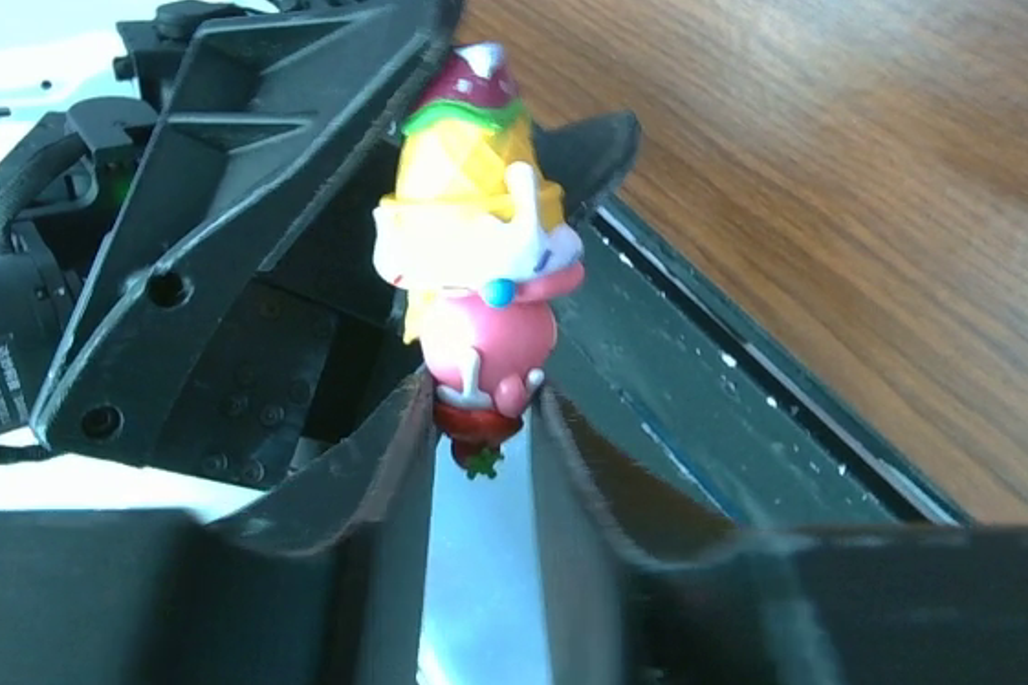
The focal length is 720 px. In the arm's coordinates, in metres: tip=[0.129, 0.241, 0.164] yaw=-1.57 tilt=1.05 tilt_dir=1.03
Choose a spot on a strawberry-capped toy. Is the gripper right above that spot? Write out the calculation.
Strawberry-capped toy: pixel (477, 240)
Where the gripper would land: (886, 242)
Offset right in the picture: about 0.012 m, after correcting for the viewing angle (in raw pixels, the point is left of the landing spot)
Offset up in the picture: about 0.036 m
Picture right, in the arm's axes = (cos(yaw), sin(yaw)) = (cos(-1.57), sin(-1.57)) = (0.001, -1.000)
Picture up, in the arm's axes = (-sin(yaw), cos(yaw)) = (1.000, 0.001)
Move = offset right * picture right + offset up * picture up = 0.012 * (0.001, -1.000) + 0.036 * (1.000, 0.001) = (0.036, -0.012) m
Goal = tip + move = (0.129, 0.241) + (0.036, -0.012) = (0.165, 0.229) m
Length of the move = sqrt(0.036^2 + (-0.012)^2) = 0.038 m
Lined up (within 0.02 m)? 0.038 >= 0.02, so no
